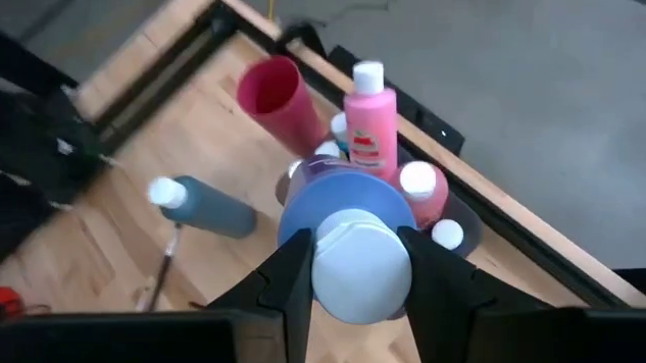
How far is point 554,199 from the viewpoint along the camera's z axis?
112.1cm

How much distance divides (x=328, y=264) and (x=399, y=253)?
0.02 meters

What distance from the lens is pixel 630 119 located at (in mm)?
1133

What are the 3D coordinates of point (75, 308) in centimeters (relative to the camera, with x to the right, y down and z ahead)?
(-37.2, 19.1, 49.6)

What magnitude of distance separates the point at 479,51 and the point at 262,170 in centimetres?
125.5

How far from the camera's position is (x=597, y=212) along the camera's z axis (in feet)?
3.53

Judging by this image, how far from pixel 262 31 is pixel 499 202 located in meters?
0.44

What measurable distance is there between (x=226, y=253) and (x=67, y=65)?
219.8 centimetres

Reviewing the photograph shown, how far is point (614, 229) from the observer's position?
1049mm

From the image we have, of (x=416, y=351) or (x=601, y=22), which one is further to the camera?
(x=601, y=22)

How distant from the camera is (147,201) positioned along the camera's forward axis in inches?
20.58

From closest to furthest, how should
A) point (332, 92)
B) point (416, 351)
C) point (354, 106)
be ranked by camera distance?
point (354, 106), point (416, 351), point (332, 92)

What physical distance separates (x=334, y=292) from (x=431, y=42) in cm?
155.6

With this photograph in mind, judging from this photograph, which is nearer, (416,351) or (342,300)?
(342,300)

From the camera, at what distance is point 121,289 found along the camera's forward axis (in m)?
0.49

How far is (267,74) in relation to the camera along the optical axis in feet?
1.28

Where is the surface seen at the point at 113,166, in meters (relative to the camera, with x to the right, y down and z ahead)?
(-0.355, -0.025, 0.563)

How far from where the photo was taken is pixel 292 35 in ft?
1.64

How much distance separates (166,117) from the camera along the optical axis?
1.857 feet

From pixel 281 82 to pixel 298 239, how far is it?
1.104ft

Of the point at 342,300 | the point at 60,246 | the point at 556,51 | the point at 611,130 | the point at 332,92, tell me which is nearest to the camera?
the point at 342,300

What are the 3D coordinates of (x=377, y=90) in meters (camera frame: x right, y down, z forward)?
(0.050, -0.084, 0.303)

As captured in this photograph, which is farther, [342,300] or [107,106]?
[107,106]
